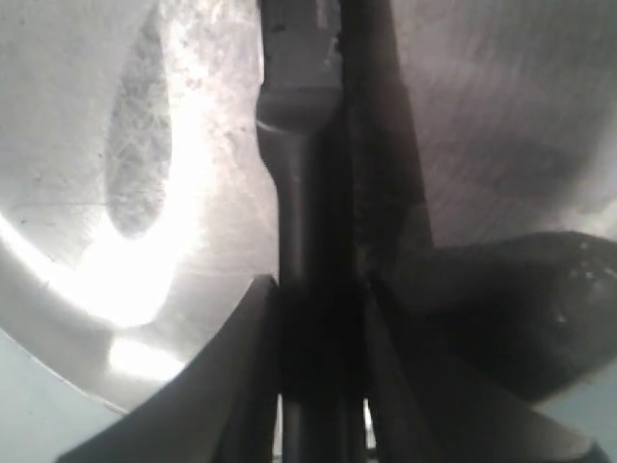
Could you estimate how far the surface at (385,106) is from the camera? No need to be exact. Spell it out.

Eleven centimetres

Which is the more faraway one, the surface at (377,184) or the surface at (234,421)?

The surface at (377,184)

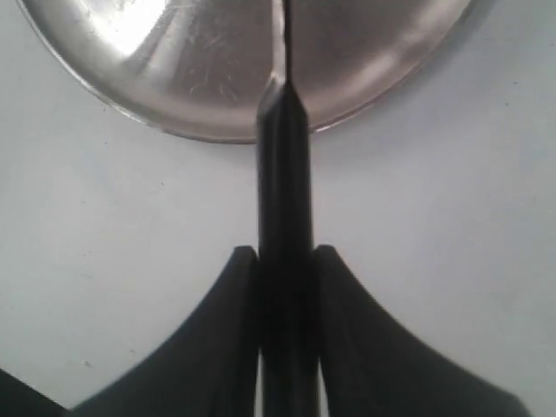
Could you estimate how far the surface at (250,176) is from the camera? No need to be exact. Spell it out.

Twenty-five centimetres

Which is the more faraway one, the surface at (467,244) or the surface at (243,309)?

The surface at (467,244)

